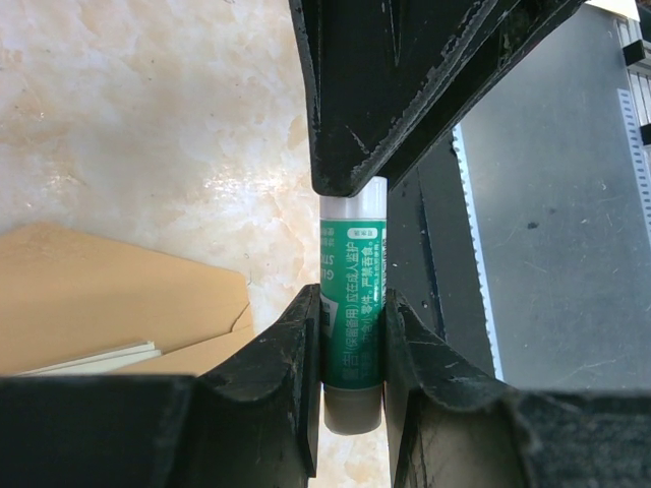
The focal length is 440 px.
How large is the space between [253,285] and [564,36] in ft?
1.736

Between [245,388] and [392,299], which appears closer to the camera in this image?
[245,388]

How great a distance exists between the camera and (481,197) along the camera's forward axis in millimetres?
418

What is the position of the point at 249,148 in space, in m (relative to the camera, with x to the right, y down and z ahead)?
(-0.053, -0.067, 0.313)

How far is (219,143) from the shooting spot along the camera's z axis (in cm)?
30.2

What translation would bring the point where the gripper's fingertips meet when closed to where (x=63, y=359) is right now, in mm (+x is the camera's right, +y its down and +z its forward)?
(-147, 42, 90)

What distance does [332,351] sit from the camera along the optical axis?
0.123 m

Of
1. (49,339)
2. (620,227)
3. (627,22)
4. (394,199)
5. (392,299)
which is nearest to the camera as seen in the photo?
(392,299)

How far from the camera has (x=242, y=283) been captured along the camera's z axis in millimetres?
292

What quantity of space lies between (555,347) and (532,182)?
0.576ft

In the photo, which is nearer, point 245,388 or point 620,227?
point 245,388

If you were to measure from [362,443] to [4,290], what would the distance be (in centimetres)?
24.2

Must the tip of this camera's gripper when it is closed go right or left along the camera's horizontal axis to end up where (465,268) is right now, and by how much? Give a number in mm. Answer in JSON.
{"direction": "right", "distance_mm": 118}

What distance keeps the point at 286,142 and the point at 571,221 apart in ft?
1.161

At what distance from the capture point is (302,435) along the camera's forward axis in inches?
3.58

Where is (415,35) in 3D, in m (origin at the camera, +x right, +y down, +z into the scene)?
(0.020, -0.045, 0.094)

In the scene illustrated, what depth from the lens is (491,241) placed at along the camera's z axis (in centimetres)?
41.5

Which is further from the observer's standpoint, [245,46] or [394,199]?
[394,199]

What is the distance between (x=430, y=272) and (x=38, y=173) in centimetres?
28.5

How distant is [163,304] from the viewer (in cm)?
26.7

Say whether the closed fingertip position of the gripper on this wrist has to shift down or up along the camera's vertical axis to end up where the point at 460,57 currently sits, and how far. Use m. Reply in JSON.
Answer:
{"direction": "up", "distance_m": 0.060}

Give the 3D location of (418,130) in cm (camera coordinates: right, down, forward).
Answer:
(2.7, -3.3, 12.7)

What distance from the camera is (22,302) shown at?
0.769 feet

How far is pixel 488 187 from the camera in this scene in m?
0.426

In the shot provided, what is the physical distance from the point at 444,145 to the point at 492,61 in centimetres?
29.9

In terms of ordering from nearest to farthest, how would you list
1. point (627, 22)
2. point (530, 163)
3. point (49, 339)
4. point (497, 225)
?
1. point (49, 339)
2. point (497, 225)
3. point (530, 163)
4. point (627, 22)

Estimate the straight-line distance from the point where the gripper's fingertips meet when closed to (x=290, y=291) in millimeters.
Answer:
165
